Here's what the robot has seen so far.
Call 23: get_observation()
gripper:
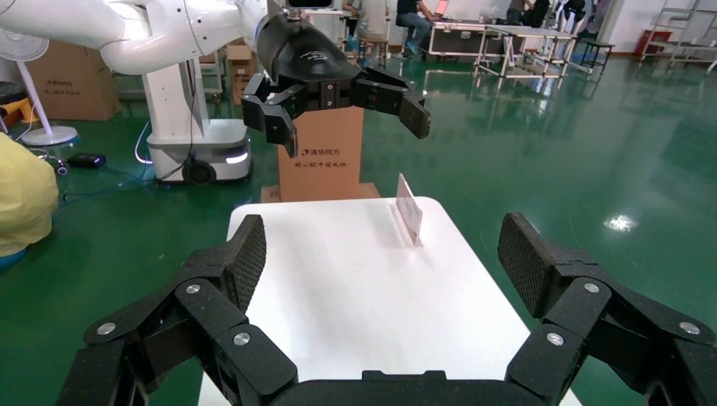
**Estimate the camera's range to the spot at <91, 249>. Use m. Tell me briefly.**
1.71 metres, roughly.

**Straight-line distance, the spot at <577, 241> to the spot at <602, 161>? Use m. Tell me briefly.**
Estimated: 1.07 metres.

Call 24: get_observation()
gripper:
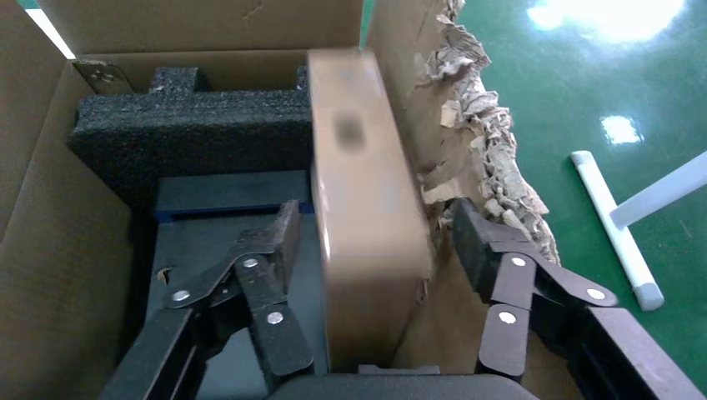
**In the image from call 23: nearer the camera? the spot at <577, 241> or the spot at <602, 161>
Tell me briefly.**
That's the spot at <577, 241>.

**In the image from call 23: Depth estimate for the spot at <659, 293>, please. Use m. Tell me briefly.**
It's 1.53 metres away.

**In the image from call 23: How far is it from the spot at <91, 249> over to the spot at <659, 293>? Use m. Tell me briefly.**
The distance is about 2.52 metres.

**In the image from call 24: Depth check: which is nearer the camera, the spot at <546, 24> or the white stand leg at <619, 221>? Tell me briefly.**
Looks like the white stand leg at <619, 221>.

